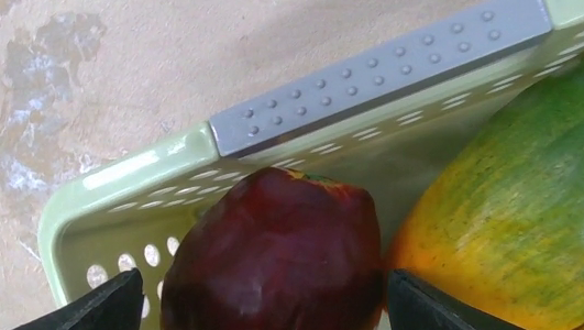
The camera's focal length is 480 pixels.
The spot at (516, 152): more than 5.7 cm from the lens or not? Yes
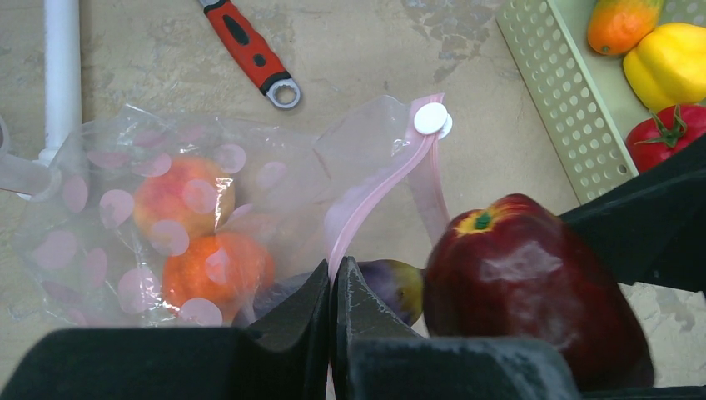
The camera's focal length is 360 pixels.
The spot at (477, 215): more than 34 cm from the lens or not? No
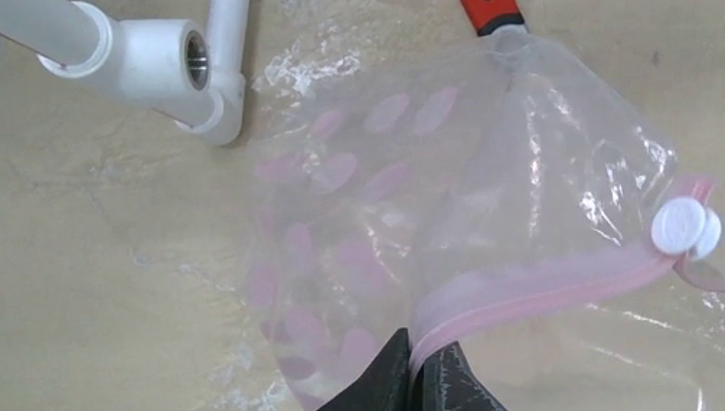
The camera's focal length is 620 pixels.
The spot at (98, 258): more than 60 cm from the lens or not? No
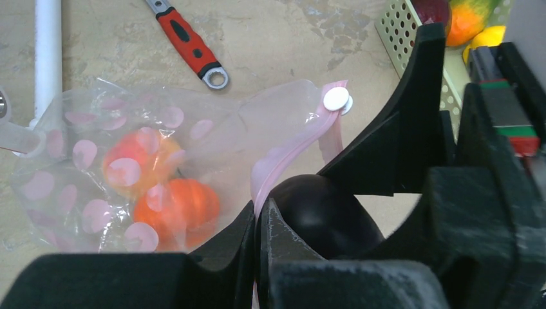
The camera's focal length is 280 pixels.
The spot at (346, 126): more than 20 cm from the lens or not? Yes
